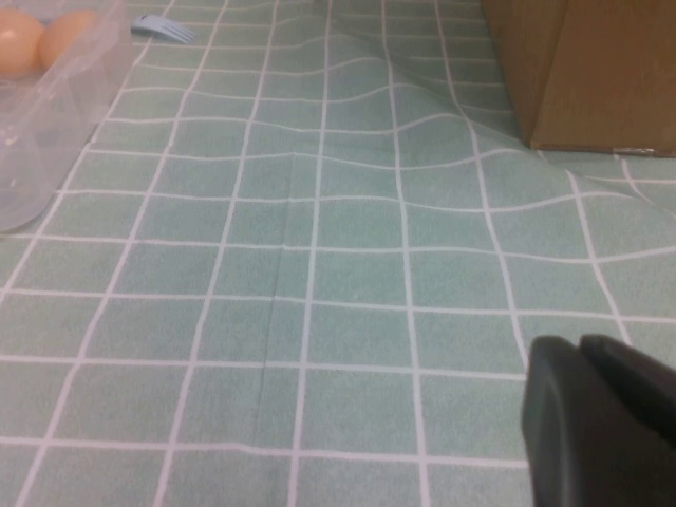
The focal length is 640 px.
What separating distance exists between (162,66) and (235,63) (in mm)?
54

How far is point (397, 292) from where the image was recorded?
0.300 m

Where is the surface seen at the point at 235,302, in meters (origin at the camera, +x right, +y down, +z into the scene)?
(-0.044, 0.019, 0.295)

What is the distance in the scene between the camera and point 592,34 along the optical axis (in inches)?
13.72

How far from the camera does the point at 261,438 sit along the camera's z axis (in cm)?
23.9

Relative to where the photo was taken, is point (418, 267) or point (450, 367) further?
point (418, 267)

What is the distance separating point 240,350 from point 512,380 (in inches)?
4.48

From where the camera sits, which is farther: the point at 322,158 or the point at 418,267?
the point at 322,158

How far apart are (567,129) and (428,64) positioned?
0.441 ft

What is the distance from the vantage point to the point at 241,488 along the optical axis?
224mm

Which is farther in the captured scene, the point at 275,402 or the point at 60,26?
the point at 60,26

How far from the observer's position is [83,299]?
0.298m

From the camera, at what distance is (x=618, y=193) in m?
0.354

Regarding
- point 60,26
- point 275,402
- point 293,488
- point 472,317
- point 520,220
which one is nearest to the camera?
point 293,488

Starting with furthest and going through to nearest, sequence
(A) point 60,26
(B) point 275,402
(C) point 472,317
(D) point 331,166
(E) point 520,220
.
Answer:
(A) point 60,26, (D) point 331,166, (E) point 520,220, (C) point 472,317, (B) point 275,402

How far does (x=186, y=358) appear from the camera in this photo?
0.271 metres

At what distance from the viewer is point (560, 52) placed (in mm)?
355

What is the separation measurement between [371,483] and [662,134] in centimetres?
28.2

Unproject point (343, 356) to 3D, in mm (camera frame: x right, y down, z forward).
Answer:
(6, 41, 271)

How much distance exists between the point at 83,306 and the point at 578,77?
28.9cm

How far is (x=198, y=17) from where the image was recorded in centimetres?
54.9

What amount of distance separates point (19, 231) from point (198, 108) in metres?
0.149

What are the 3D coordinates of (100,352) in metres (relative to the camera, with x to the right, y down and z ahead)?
(-0.098, 0.039, 0.274)
